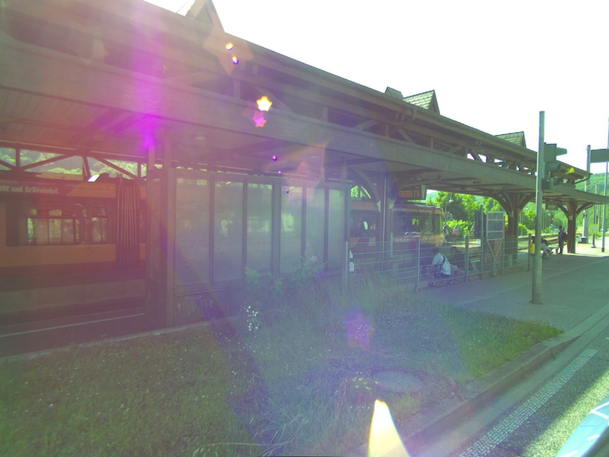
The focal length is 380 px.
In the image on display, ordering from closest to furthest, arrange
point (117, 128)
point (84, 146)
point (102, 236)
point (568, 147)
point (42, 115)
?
point (42, 115), point (117, 128), point (84, 146), point (568, 147), point (102, 236)

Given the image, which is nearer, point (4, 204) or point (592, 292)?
point (592, 292)

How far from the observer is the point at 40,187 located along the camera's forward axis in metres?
11.7

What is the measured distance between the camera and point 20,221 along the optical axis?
11084mm

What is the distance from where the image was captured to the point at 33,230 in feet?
37.9

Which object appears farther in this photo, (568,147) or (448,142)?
(448,142)

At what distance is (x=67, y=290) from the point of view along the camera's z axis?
9.94 metres

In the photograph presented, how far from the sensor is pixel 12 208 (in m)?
11.2

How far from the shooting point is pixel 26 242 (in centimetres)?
1142

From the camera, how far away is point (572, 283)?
33.8ft

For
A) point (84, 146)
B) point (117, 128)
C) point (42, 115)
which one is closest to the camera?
point (42, 115)

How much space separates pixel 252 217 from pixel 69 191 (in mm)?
9115

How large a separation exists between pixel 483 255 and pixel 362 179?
407 centimetres

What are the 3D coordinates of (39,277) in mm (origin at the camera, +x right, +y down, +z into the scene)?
(-7671, 1352, 10836)

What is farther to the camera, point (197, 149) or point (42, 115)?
point (197, 149)

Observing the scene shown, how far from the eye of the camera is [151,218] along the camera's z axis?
577cm

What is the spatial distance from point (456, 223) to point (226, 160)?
4257cm

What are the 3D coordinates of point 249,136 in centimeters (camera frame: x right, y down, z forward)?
(-91, -146, 618)

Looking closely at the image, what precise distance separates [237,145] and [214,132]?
1.16 meters

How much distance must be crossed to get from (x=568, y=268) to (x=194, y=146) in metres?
14.2

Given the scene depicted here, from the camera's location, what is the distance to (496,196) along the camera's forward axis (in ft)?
59.2

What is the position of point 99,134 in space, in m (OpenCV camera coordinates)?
(-3.20, -1.42, 5.85)

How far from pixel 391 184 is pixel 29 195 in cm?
1093
